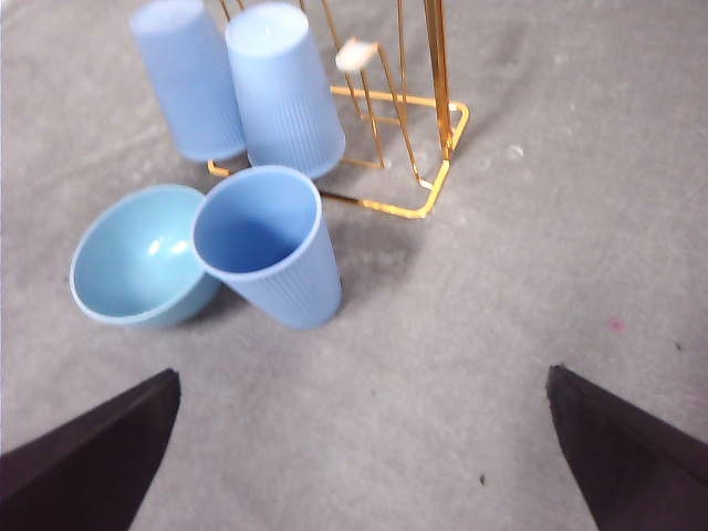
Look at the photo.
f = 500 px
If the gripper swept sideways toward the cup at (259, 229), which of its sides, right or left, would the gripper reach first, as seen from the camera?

right

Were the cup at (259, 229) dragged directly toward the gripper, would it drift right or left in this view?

right

